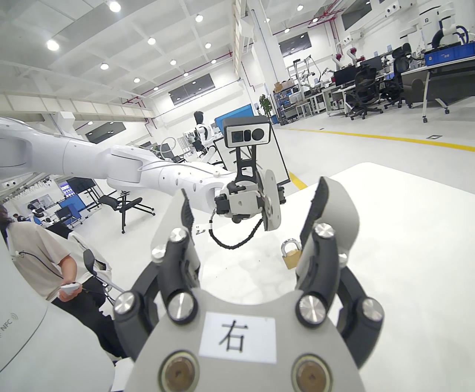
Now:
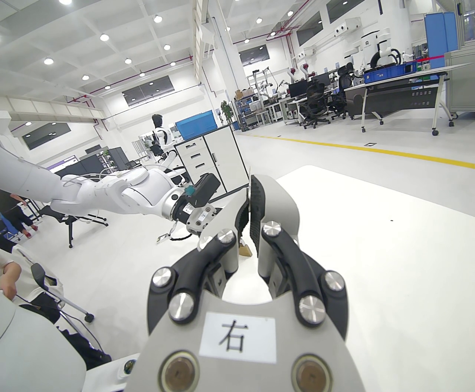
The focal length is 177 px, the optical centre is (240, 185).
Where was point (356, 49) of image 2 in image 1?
[414, 28]
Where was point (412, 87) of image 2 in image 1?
out of view
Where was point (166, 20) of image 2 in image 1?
[207, 19]
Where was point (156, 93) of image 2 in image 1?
[199, 91]
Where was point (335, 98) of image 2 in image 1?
[389, 84]
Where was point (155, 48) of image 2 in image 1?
[197, 48]
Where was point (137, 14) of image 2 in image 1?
[180, 15]
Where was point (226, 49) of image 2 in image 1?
[266, 41]
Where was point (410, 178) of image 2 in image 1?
out of view
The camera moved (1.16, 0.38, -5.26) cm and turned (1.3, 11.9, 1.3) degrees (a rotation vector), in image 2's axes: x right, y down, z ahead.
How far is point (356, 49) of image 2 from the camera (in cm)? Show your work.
Match in image 1: (414, 28)
Lens distortion: too large to triangulate
Depth ≈ 371.1 cm
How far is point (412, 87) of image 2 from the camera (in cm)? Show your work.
Match in image 1: out of view, so can't triangulate
Depth ≈ 225.9 cm
